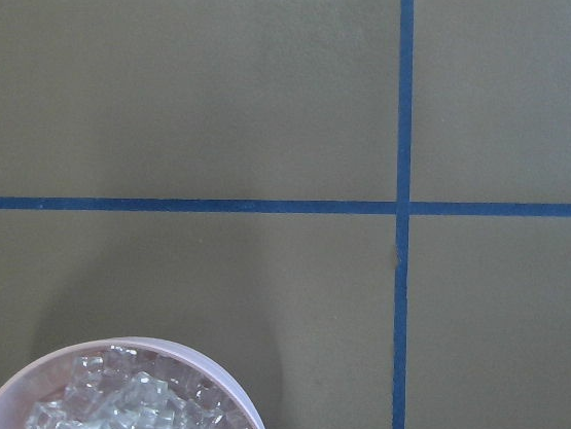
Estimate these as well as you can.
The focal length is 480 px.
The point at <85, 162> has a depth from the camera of 38.6 cm.
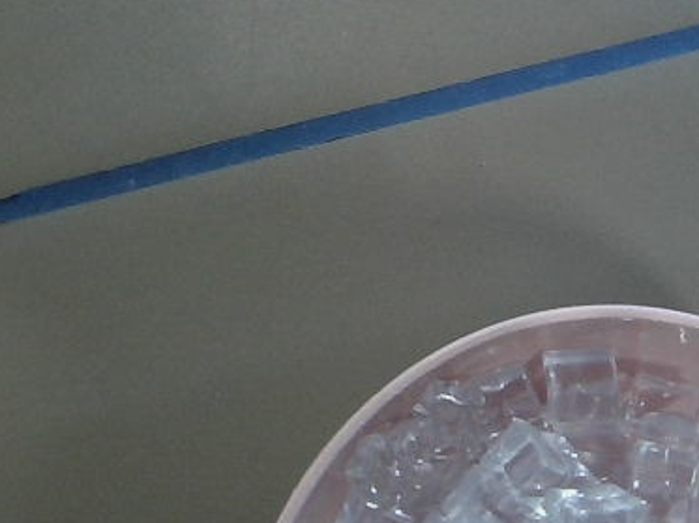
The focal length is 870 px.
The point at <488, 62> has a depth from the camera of 33.5 cm.
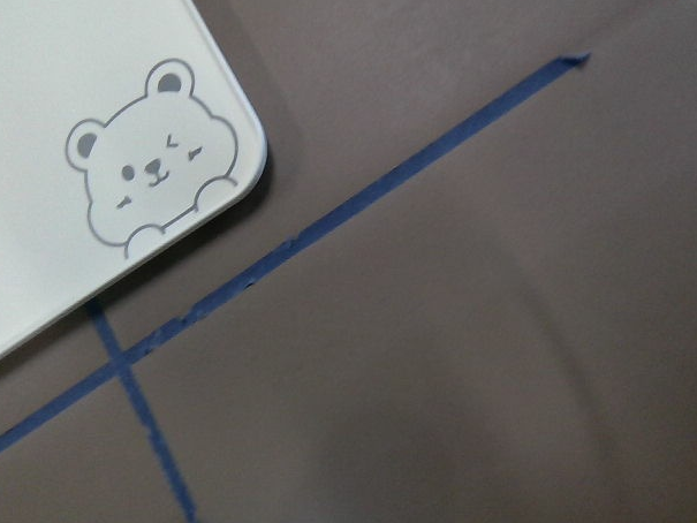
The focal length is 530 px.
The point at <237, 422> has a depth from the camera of 31.2 cm.
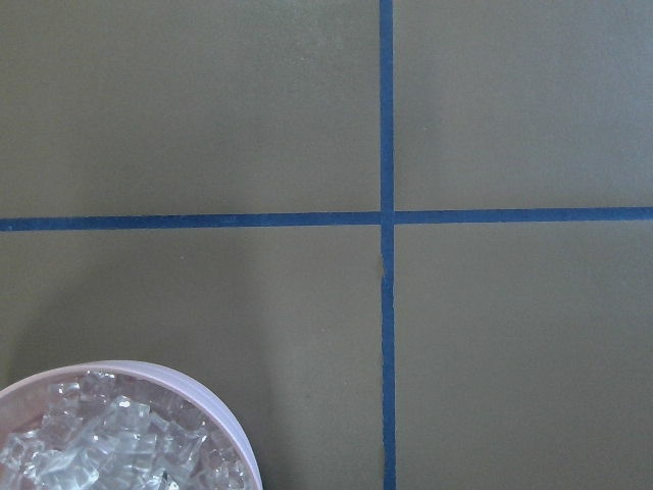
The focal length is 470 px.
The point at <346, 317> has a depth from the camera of 37.0 cm.
